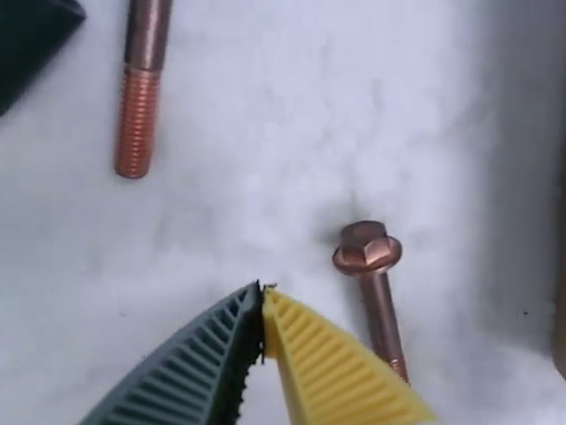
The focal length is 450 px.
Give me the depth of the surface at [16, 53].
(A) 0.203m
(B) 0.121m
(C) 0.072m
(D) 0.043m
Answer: (B) 0.121m
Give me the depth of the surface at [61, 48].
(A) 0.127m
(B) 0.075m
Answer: (A) 0.127m
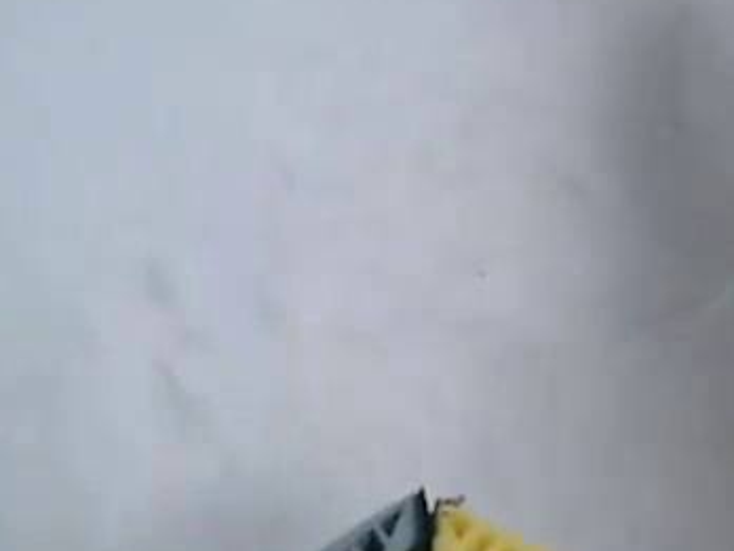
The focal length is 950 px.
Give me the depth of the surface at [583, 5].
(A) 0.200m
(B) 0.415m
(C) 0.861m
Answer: (A) 0.200m
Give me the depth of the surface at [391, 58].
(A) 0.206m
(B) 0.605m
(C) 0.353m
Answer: (A) 0.206m
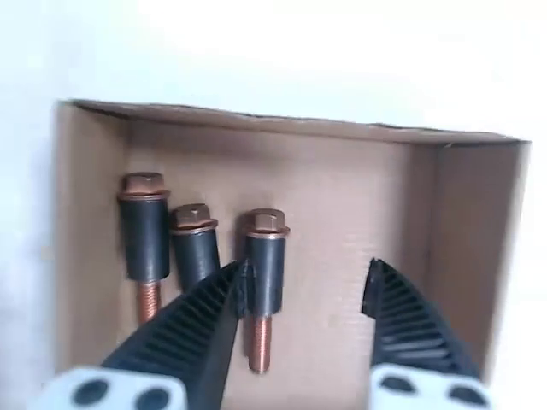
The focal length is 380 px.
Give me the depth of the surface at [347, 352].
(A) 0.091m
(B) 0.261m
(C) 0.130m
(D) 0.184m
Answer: (D) 0.184m
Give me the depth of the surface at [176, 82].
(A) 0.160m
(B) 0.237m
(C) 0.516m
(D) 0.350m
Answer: (A) 0.160m
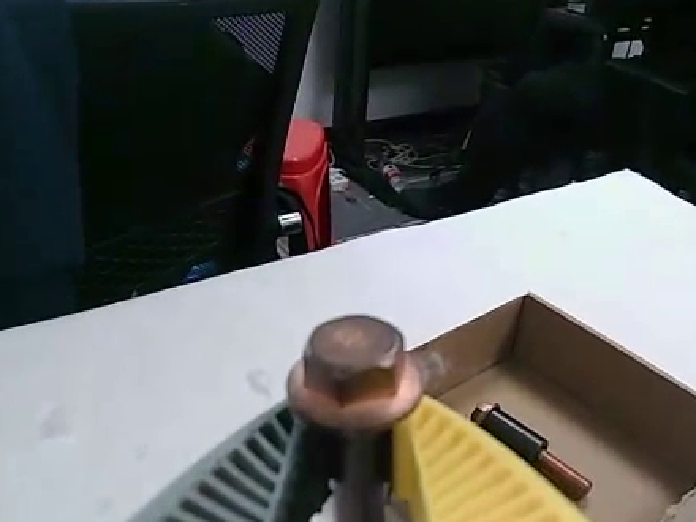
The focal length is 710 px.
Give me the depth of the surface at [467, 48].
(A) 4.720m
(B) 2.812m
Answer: (B) 2.812m
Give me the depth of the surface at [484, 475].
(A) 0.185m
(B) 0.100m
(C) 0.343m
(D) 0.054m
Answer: (B) 0.100m
